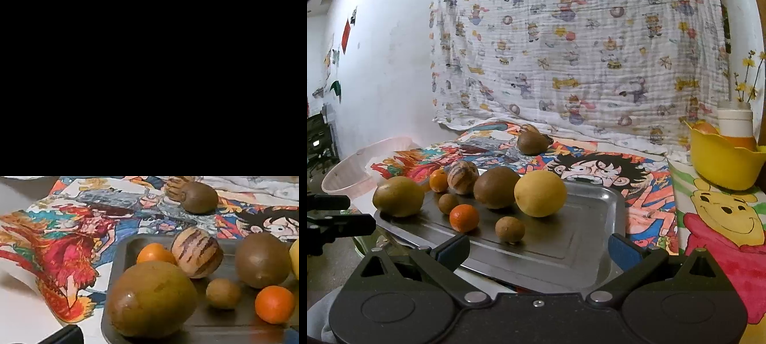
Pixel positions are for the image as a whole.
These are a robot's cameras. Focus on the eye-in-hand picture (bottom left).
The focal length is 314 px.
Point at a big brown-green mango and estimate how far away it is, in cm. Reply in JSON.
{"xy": [152, 299], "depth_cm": 18.9}
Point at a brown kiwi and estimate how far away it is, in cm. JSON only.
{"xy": [262, 259], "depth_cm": 28.1}
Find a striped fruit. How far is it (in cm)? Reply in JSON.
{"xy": [178, 182], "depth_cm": 49.6}
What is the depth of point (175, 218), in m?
0.453
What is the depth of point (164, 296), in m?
0.194
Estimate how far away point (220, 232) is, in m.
0.422
